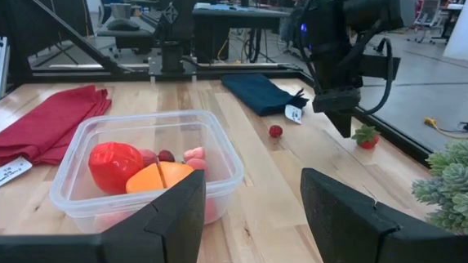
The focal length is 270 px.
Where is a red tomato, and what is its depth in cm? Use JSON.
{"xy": [116, 158], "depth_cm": 29.0}
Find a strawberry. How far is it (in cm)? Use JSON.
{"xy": [367, 136], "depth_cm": 43.5}
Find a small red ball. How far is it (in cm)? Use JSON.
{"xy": [275, 130], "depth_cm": 45.5}
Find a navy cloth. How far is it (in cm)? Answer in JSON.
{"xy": [252, 87], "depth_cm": 63.6}
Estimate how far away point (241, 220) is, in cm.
29.3
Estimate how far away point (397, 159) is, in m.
0.416
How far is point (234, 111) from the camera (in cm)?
55.0
